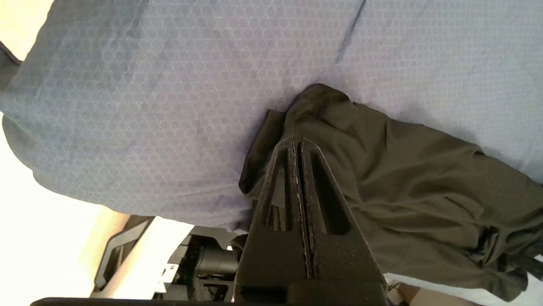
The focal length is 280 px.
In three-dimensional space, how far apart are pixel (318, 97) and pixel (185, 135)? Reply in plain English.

The estimated distance from pixel (185, 135) to pixel (318, 97) is 0.121 metres.

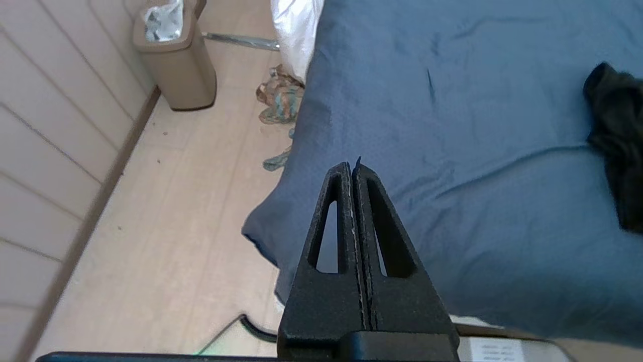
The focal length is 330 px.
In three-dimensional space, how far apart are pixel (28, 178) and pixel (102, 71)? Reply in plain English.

The estimated distance from pixel (102, 71) to pixel (28, 178) is 0.362 metres.

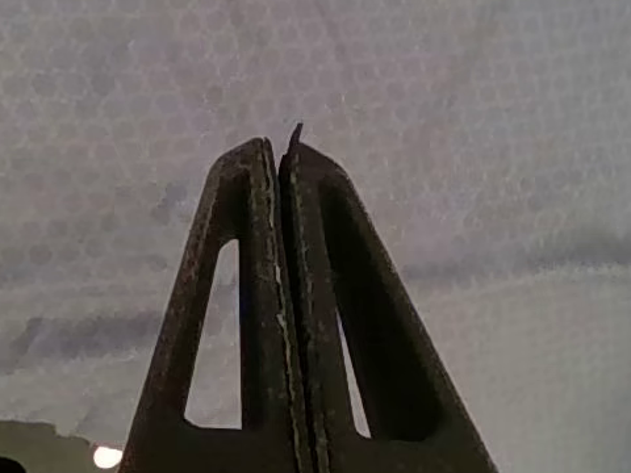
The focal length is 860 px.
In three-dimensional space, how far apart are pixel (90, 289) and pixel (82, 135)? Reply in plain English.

The estimated distance from pixel (82, 135) to pixel (90, 289) is 0.053 metres.

